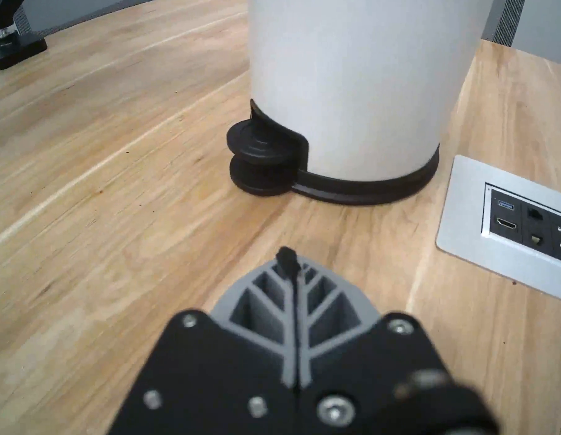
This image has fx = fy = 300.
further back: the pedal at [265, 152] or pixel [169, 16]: Pixel [169, 16].
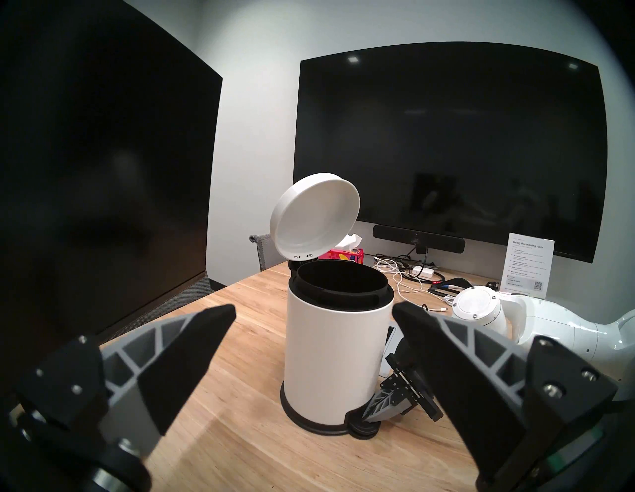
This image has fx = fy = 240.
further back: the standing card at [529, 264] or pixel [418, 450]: The standing card at [529, 264].
